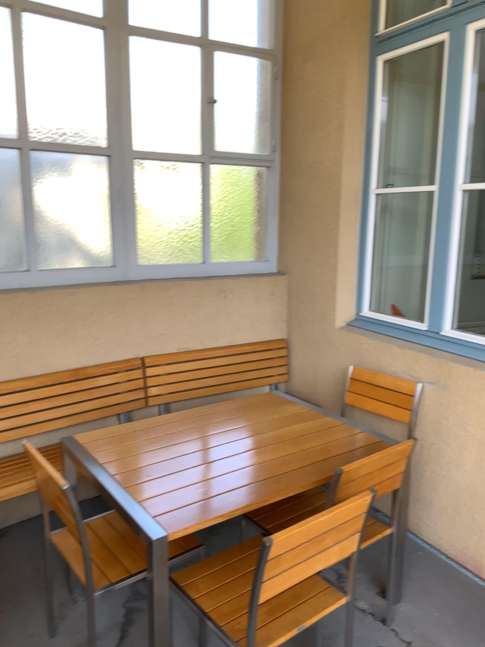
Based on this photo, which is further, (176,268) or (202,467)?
(176,268)

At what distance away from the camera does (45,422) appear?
2938mm

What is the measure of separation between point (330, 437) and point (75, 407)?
1492mm

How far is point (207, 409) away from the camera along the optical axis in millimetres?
2641

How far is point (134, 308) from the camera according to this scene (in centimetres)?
326

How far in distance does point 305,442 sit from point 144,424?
0.73 meters

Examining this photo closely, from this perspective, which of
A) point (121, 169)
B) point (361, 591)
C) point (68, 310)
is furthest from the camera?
point (121, 169)

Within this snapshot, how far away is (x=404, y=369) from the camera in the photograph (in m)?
2.89

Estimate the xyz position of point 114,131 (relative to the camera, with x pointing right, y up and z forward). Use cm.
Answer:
(-75, 109, 318)

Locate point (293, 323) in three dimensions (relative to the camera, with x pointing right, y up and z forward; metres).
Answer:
(0.36, -0.05, 3.78)

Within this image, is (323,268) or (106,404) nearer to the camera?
(106,404)

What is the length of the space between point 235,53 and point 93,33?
0.91 meters

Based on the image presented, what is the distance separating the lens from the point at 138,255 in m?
3.39

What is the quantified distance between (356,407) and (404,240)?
128 centimetres

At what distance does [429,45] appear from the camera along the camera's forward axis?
9.20ft

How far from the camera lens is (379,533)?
2.13m

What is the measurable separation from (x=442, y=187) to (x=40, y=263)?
219 cm

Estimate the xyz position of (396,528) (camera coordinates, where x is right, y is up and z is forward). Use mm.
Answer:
(699, -954, 2428)

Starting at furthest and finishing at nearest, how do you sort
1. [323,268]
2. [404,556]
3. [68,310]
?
[323,268] → [68,310] → [404,556]

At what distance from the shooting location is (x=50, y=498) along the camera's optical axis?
189 centimetres

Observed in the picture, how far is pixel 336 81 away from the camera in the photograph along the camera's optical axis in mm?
3195

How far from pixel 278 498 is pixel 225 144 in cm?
242

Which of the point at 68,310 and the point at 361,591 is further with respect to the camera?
the point at 68,310
